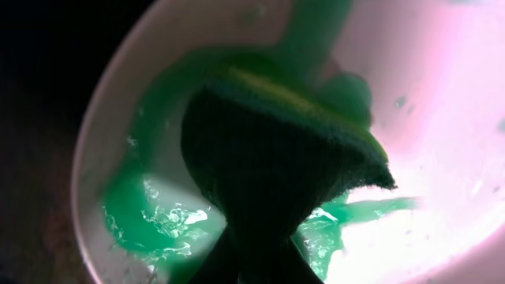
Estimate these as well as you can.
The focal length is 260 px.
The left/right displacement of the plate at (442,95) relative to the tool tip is 7cm to the right.
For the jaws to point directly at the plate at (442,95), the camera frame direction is up.
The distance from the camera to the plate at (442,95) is 9cm.
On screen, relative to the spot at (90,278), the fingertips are higher.
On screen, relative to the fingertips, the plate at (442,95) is higher.
